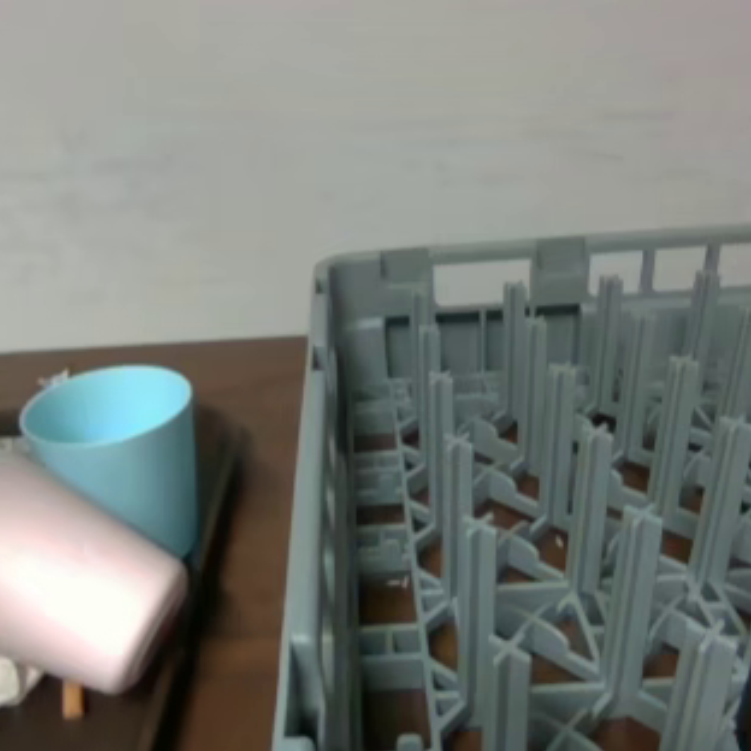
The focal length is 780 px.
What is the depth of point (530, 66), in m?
0.526
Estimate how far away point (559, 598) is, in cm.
32.6
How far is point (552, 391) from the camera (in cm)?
38.3
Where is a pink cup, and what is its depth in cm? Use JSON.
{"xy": [46, 586], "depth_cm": 29.0}
